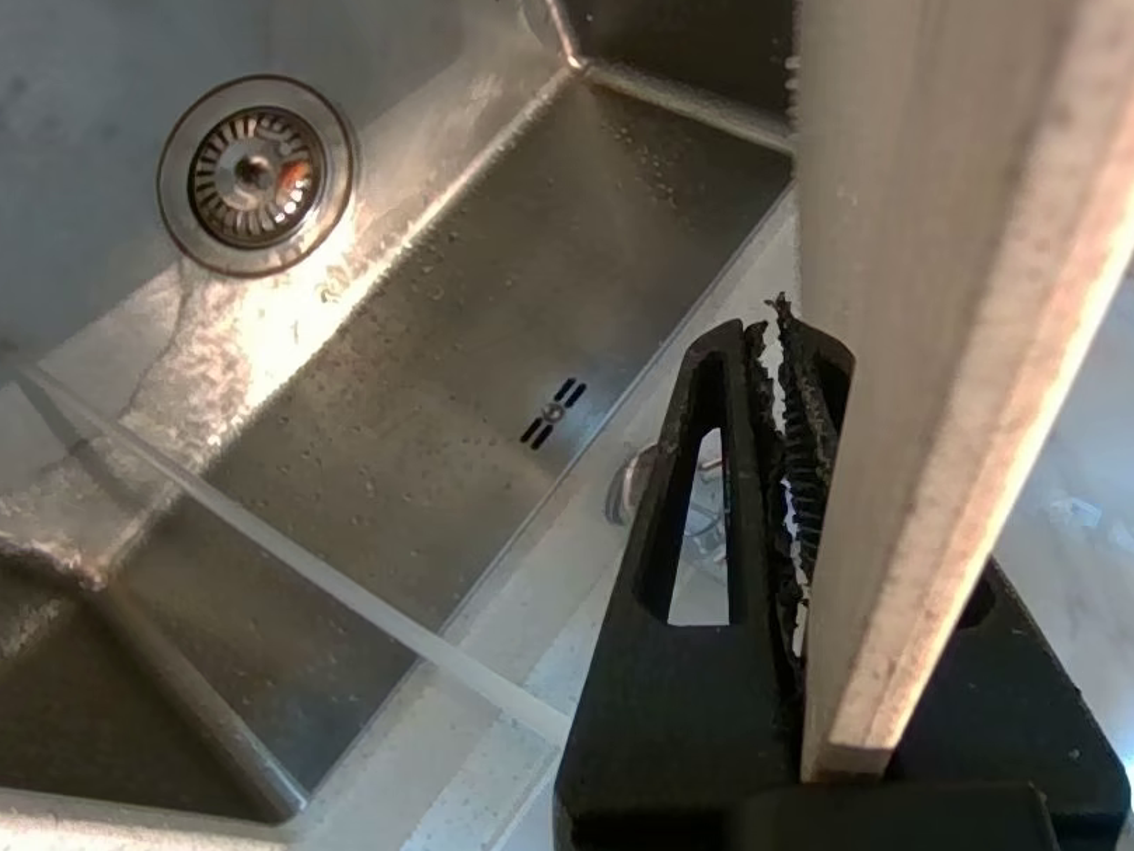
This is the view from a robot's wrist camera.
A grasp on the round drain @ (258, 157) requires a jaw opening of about 10.6 centimeters.
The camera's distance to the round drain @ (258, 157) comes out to 50.3 centimeters.
